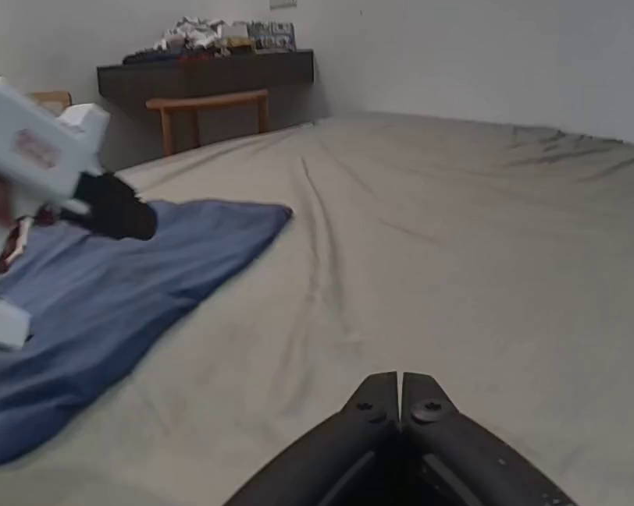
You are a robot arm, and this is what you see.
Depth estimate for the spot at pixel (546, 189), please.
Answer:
Estimated at 73.7 cm.
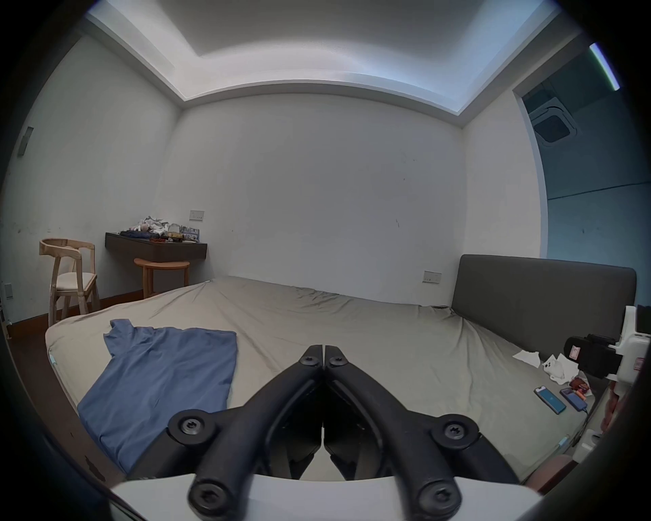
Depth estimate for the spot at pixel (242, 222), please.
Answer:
Estimated at 152.7 cm.
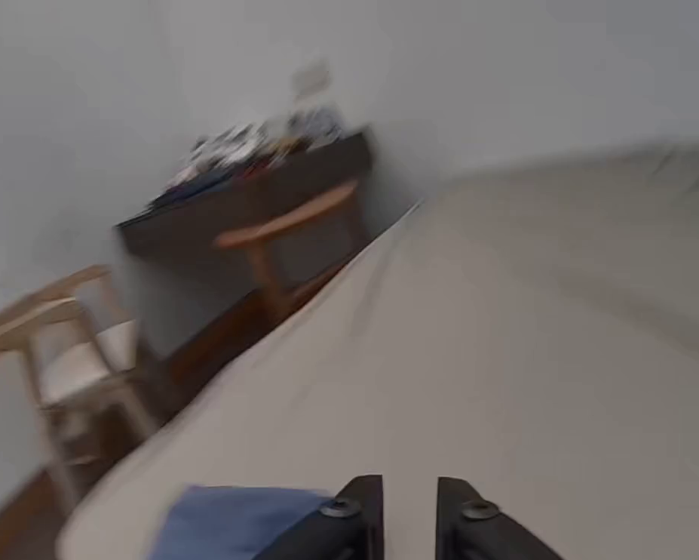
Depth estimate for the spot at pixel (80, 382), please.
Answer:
Estimated at 101.9 cm.
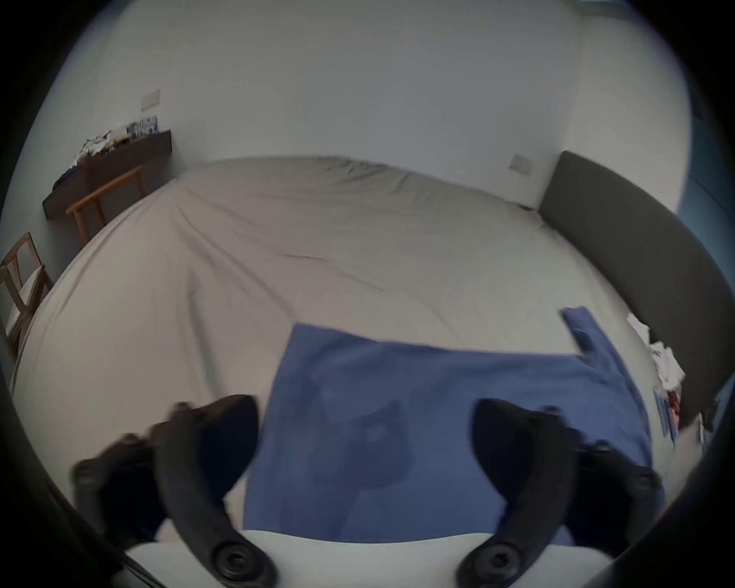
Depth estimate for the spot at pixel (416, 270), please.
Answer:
Estimated at 30.8 cm.
